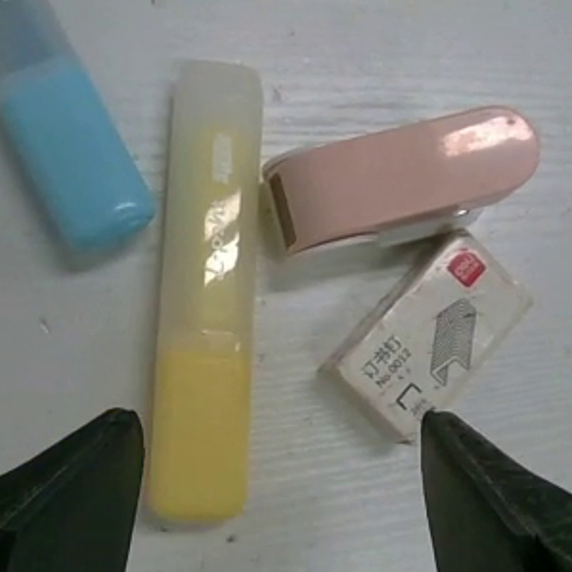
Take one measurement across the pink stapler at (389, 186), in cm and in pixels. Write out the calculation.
Physical size ≈ 6.6 cm
Edge pixels: (275, 213), (538, 153)
Apparent size = √((538 - 275)² + (213 - 153)²) = 270 px
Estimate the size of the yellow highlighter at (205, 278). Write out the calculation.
Physical size ≈ 11.9 cm
Edge pixels: (195, 523), (215, 64)
Apparent size = √((215 - 195)² + (523 - 64)²) = 459 px
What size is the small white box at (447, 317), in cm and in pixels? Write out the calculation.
Physical size ≈ 5.4 cm
Edge pixels: (365, 407), (496, 265)
Apparent size = √((496 - 365)² + (407 - 265)²) = 193 px
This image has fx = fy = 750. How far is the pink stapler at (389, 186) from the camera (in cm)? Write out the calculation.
Depth = focal length × physical size / apparent size = 750 × 6.6 / 270 = 18.3 cm
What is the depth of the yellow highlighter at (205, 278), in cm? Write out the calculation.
Depth = focal length × physical size / apparent size = 750 × 11.9 / 459 = 19.4 cm
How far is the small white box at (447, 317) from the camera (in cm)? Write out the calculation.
Depth = focal length × physical size / apparent size = 750 × 5.4 / 193 = 21.0 cm
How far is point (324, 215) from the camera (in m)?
0.180
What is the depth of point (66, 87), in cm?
18.3
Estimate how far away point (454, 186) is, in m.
0.180
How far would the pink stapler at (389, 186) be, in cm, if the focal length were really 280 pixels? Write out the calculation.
Depth = focal length × physical size / apparent size = 280 × 6.6 / 270 = 6.8 cm
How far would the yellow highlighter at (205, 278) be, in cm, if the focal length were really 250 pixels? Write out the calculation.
Depth = focal length × physical size / apparent size = 250 × 11.9 / 459 = 6.5 cm
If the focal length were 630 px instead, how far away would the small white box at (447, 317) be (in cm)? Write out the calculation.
Depth = focal length × physical size / apparent size = 630 × 5.4 / 193 = 17.6 cm
